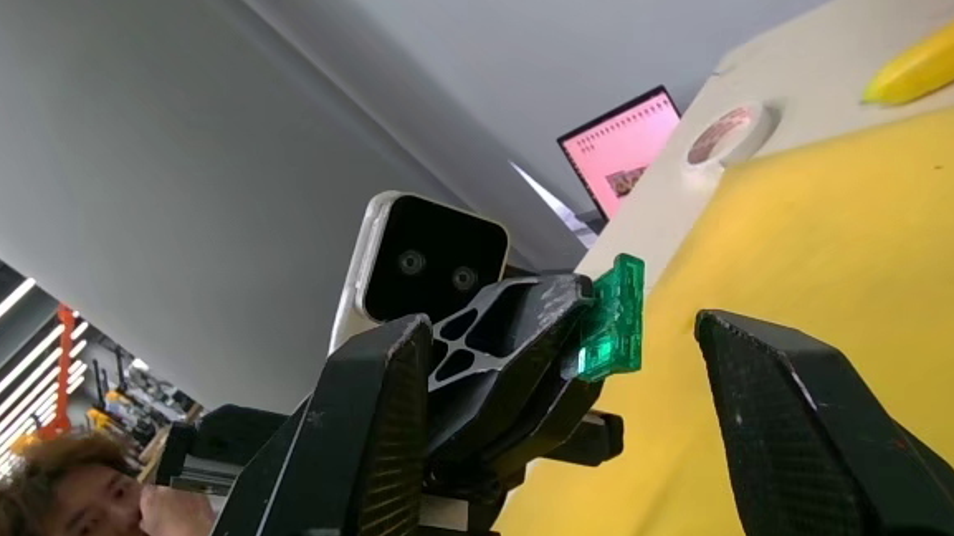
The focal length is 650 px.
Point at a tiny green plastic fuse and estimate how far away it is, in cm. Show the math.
Pixel: (610, 321)
Endpoints: (609, 375), (613, 264)
Apparent size = sqrt((613 - 609)**2 + (375 - 264)**2) = 111 px
True size ~ 1.7 cm
Depth = focal length * true size / apparent size = 650 * 1.7 / 111 = 10.0 cm
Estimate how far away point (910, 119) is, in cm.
41.4
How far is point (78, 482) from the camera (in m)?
0.90
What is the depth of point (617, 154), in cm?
113.3
